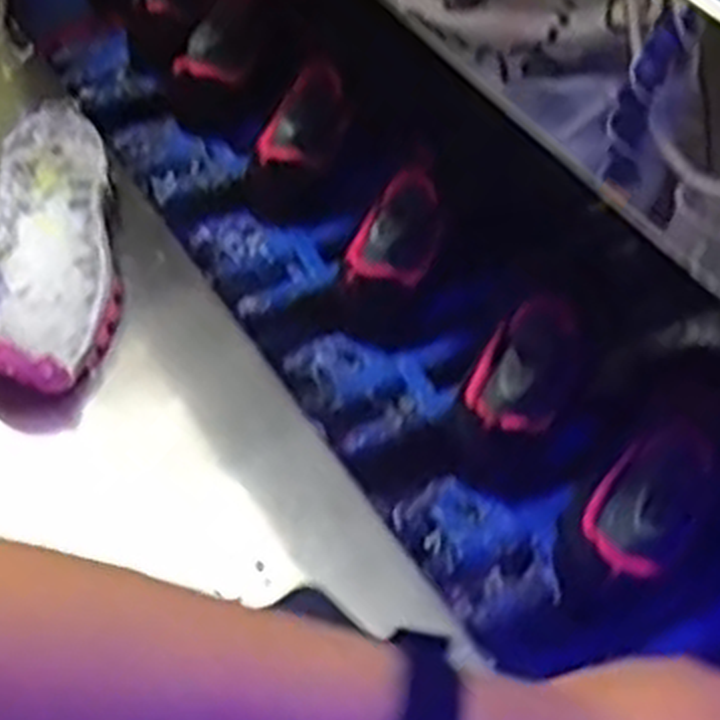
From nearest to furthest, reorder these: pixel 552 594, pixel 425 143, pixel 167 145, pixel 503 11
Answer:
1. pixel 552 594
2. pixel 425 143
3. pixel 167 145
4. pixel 503 11

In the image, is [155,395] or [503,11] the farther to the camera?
[503,11]

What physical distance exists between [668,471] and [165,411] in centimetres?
30.3

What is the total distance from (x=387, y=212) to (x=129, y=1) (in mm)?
389

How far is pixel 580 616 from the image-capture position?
653 mm

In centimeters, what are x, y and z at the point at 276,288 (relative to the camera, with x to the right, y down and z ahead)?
(-6.1, -5.2, 82.8)

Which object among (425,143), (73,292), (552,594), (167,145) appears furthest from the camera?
(167,145)

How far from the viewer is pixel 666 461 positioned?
609mm

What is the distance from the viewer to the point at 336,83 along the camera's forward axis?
83.1cm

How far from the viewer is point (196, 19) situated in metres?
0.95

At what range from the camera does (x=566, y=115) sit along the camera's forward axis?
1.16 meters

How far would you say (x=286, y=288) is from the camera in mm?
829

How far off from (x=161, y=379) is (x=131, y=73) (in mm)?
404

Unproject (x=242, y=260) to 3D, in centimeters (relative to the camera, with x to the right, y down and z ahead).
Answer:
(-8.9, -7.5, 85.0)

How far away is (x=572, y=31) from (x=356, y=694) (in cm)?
91.0

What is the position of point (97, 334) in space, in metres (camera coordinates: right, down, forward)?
(-0.168, -0.016, 0.714)

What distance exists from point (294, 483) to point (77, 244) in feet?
0.82

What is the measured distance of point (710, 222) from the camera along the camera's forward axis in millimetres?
947

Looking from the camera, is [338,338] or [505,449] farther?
[338,338]

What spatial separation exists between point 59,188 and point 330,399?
0.26 m

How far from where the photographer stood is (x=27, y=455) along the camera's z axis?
2.290ft

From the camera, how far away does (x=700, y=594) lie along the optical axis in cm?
64.3

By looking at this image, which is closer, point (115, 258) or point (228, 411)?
point (228, 411)
